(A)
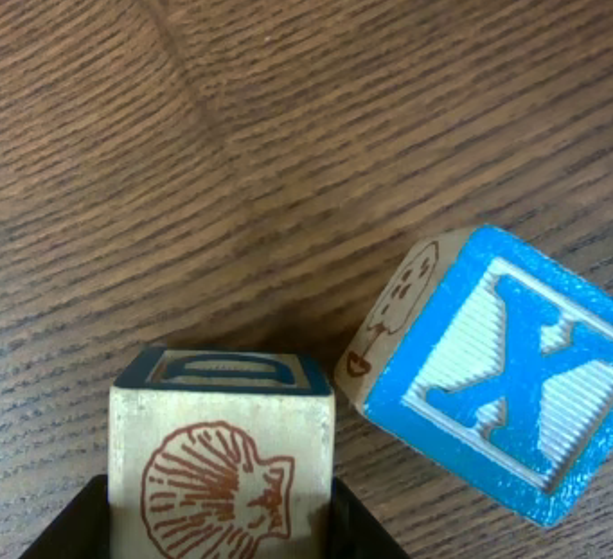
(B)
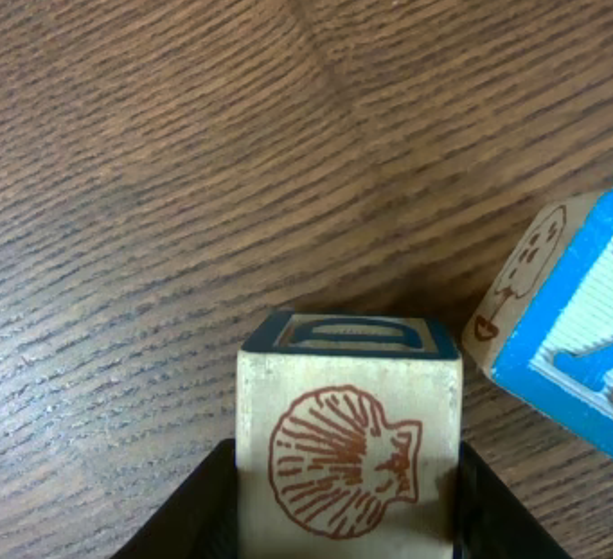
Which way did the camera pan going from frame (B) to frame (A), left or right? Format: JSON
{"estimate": "right"}

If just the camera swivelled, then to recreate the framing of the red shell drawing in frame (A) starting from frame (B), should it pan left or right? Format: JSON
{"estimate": "right"}

